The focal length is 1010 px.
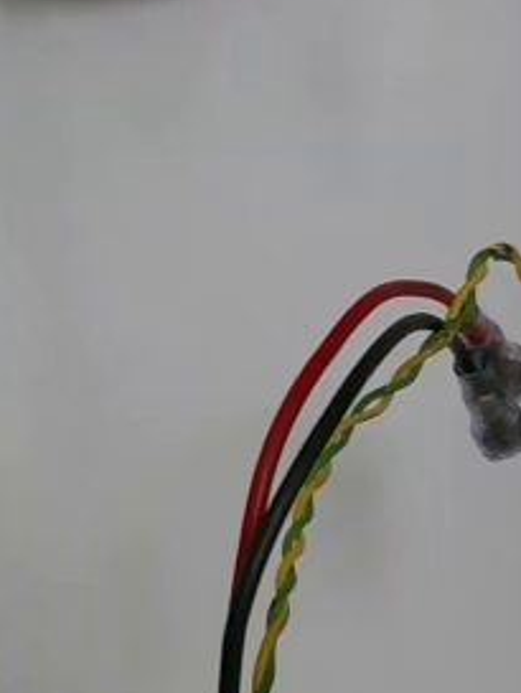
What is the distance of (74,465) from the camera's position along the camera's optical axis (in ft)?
0.694

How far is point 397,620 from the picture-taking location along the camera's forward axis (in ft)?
0.704

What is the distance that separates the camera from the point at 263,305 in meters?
0.210

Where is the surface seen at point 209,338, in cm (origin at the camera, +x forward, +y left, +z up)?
(21.0, 1.1, 0.1)

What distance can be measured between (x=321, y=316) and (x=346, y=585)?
58mm

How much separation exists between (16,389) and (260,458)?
2.10 inches

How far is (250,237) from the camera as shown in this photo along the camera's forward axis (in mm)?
209

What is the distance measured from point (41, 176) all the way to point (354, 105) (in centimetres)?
6.3

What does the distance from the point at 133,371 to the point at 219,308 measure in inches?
0.87

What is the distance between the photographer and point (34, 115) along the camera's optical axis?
0.680 ft

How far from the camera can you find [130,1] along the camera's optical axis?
206mm

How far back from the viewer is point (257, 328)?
8.28 inches

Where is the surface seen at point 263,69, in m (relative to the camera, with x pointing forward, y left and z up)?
(0.207, 0.000, 0.053)

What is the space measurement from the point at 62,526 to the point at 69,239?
0.060m

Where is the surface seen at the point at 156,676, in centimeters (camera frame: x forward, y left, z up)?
(21.4, 2.3, -7.3)

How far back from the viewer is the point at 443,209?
210mm

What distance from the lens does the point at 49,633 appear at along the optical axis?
213mm
